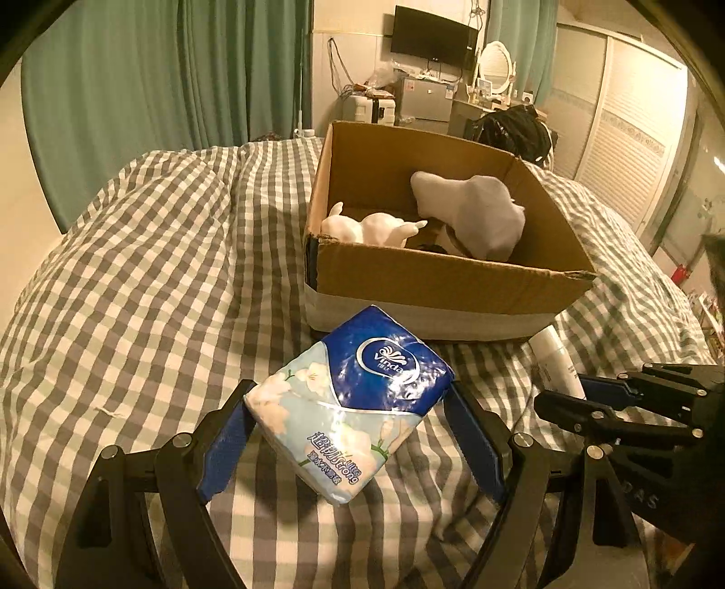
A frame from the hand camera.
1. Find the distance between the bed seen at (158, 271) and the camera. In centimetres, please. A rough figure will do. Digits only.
18
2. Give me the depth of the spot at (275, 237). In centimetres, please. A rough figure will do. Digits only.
27
